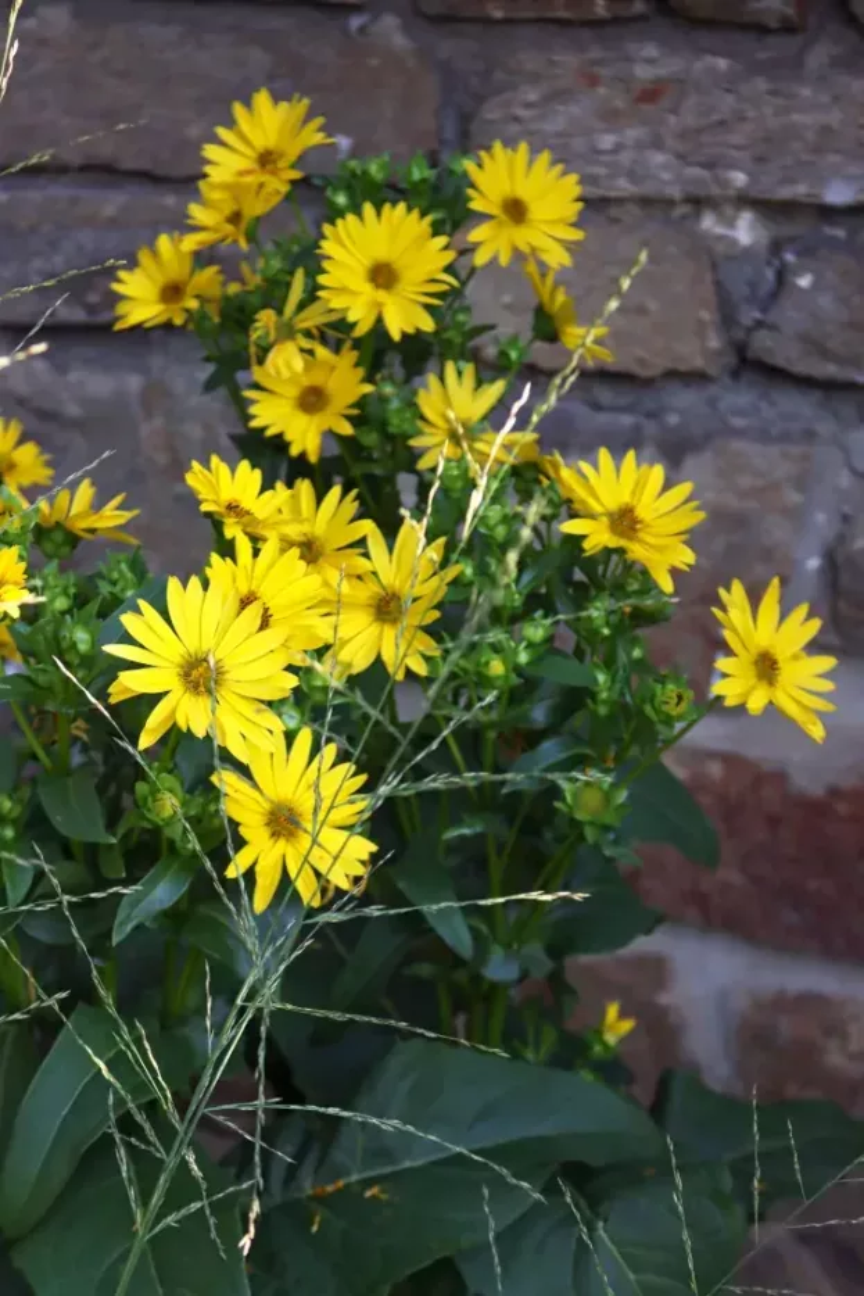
Edge to edge, the yellow daisy-like flower located at <205, 668> spans 7.1cm.
Measured in 3D, the distance from the stone block located at <644, 312> to the broad dark green leaf located at <433, 892> is 41.4cm.
